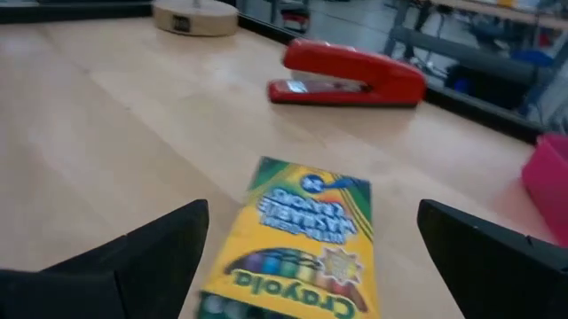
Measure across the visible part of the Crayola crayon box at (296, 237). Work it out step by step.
Physical size ≈ 7.3 cm
Edges: (227, 237), (373, 237)
Apparent size = 373 - 227 = 146 px
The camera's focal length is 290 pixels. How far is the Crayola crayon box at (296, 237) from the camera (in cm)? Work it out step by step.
Depth = focal length * physical size / apparent size = 290 * 7.3 / 146 = 14.5 cm
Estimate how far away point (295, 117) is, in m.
0.293
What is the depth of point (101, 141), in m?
0.220
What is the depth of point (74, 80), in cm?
29.1
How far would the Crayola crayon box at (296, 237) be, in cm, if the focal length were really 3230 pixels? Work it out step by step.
Depth = focal length * physical size / apparent size = 3230 * 7.3 / 146 = 161.5 cm
